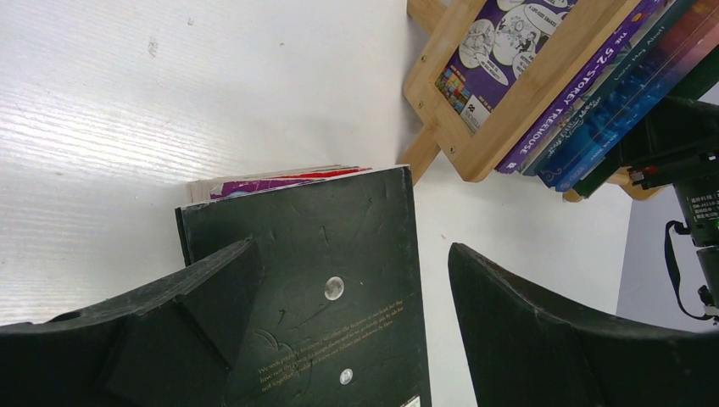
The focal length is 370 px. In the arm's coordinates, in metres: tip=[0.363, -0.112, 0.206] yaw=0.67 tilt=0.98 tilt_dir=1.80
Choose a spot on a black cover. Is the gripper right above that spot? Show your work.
Black cover: at (322, 281)
Where the gripper would land: (298, 234)
Gap right in the picture ≈ 0.015 m
Gap up in the picture ≈ -0.029 m
Picture right, in the arm's axes = (cos(yaw), sin(yaw)) = (cos(0.67), sin(0.67)) = (0.784, 0.621)
Picture up, in the arm's axes = (-sin(yaw), cos(yaw)) = (-0.621, 0.784)
Move = gap right × picture right + gap up × picture up = 0.015 × (0.784, 0.621) + (-0.029) × (-0.621, 0.784) = (0.030, -0.013) m
Goal = tip + move = (0.363, -0.112) + (0.030, -0.013) = (0.393, -0.125) m
Length of the move = √(0.030² + (-0.013)²) = 0.033 m
Lined up (within 0.02 m)? 0.033 ≥ 0.02, so no
